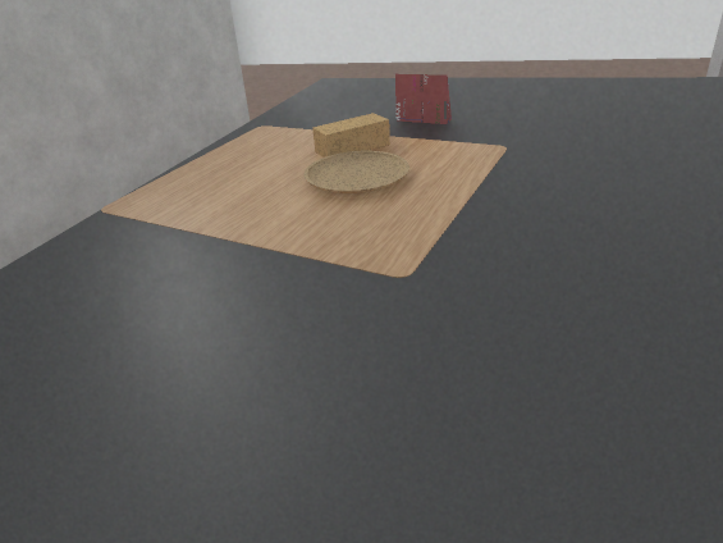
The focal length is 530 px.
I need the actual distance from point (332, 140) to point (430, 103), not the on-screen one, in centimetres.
20
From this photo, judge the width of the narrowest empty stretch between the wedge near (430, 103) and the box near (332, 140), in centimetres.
9
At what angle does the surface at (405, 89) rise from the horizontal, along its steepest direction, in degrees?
90
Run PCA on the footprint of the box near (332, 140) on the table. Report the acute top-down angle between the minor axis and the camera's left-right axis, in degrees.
63
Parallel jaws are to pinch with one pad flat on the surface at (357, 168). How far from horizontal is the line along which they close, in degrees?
90
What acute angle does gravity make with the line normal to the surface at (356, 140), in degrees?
90
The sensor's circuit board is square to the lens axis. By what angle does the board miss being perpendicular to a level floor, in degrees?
32
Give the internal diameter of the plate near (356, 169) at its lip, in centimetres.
13
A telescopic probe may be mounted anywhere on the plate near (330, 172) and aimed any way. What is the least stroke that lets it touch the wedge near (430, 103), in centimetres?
17
